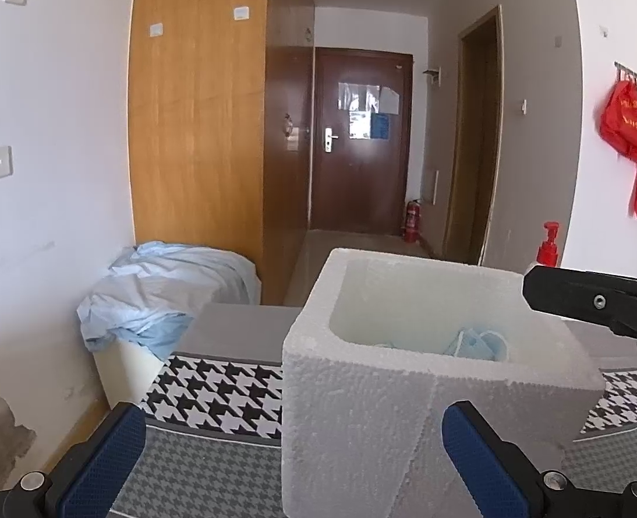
Pick the farther one: the spot at <159, 398> or the spot at <183, 472>.
(A) the spot at <183, 472> (B) the spot at <159, 398>
=> (B)
Which is nearer in depth, the spot at <85, 335> or the spot at <389, 29>?
(A) the spot at <389, 29> (B) the spot at <85, 335>
=> (B)
What depth does the camera see the spot at <322, 506> at?
(A) 0.196 meters (B) 0.277 meters
=> (A)
Let me know the depth of the spot at <466, 187>.
(A) 5.809 meters (B) 27.530 meters (C) 12.646 meters (D) 2.668 meters
=> (D)
Find the real distance, not the image one, between the spot at <277, 444> and the spot at <159, 398>.
(A) 0.032 meters (B) 0.067 meters (C) 0.015 meters (D) 0.143 meters
=> (D)
Give me the depth of the spot at <277, 444>.
(A) 1.169 meters (B) 0.588 meters (C) 0.295 meters
=> (C)
